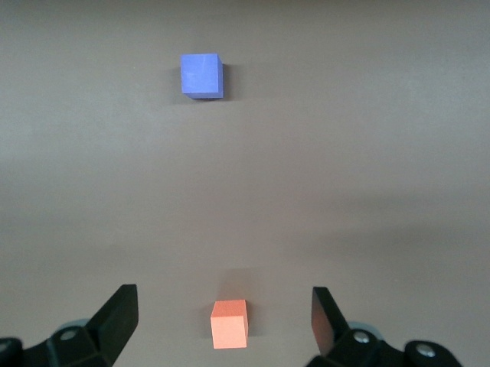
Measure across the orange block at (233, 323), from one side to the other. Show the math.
Real size ~ 6.5 cm
Opposite edges: (211, 325), (247, 323)
Apparent size = sqrt((247 - 211)**2 + (325 - 323)**2) = 36 px
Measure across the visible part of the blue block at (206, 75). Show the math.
Real size ~ 6.5 cm
Opposite edges: (181, 77), (222, 75)
Apparent size = sqrt((222 - 181)**2 + (77 - 75)**2) = 41 px
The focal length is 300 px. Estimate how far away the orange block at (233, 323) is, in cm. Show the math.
Distance from the camera = focal length * real size / apparent size = 300 * 6.5 / 36 = 54.2 cm
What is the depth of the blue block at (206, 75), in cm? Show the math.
Distance from the camera = focal length * real size / apparent size = 300 * 6.5 / 41 = 47.6 cm
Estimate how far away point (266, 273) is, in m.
0.57
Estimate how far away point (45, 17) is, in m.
0.52
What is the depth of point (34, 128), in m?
0.55
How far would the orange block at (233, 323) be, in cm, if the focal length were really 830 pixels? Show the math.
Distance from the camera = focal length * real size / apparent size = 830 * 6.5 / 36 = 149.9 cm
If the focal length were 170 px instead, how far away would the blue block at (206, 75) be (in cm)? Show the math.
Distance from the camera = focal length * real size / apparent size = 170 * 6.5 / 41 = 27.0 cm
